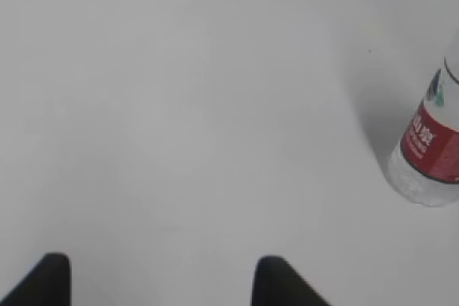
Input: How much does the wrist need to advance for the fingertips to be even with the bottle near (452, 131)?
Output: approx. 0.243 m
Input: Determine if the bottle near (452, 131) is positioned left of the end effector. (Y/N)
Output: N
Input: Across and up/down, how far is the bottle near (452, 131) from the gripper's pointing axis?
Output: right by 0.199 m and down by 0.053 m
